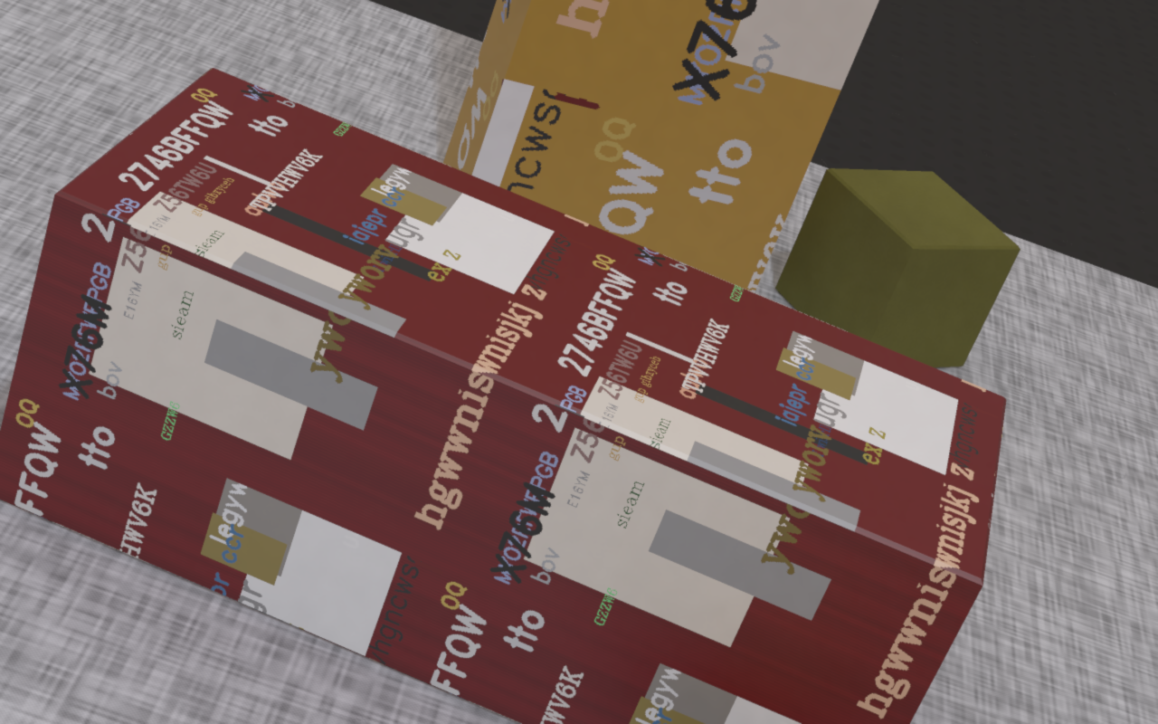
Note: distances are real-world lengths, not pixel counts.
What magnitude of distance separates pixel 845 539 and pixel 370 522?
92 mm

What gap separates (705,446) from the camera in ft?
1.31

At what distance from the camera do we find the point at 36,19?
0.63 metres

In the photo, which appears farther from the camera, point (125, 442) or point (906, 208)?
point (906, 208)

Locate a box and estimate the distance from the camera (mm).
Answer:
[488,433], 401 mm

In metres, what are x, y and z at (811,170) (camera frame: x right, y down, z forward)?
(0.078, -0.064, 0.721)

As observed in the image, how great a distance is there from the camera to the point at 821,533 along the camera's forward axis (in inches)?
15.51

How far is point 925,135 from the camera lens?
8.427 ft

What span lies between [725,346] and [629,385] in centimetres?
3.4

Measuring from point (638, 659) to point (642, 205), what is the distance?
0.20 m

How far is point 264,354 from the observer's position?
0.41 m

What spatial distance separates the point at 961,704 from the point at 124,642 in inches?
7.50

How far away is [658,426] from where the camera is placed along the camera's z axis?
39.9 centimetres

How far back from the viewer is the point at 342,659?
42.9cm

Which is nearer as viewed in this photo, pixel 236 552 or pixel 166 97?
pixel 236 552

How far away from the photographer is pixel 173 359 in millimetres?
411

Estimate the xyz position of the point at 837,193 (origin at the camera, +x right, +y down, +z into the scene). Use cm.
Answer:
(7.4, -4.8, 61.1)

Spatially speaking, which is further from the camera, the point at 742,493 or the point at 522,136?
the point at 522,136
